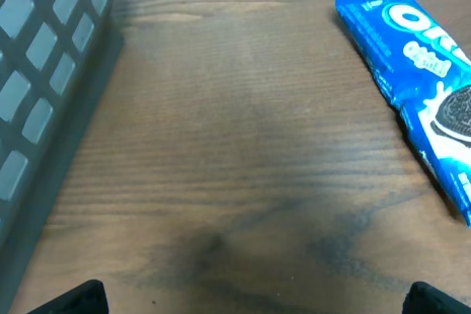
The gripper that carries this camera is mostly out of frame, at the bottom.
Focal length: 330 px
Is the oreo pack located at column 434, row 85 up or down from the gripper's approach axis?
In the gripper frame, pointing straight at the oreo pack located at column 434, row 85 requires the gripper to move up.
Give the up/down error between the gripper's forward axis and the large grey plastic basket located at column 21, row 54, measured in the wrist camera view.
Shift 5.8 centimetres up to line up.
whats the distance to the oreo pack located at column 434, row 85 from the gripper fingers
The fingertips are 17.4 centimetres from the oreo pack.
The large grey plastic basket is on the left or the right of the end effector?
Left.
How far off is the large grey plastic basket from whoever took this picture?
The camera is 16.9 centimetres from the large grey plastic basket.
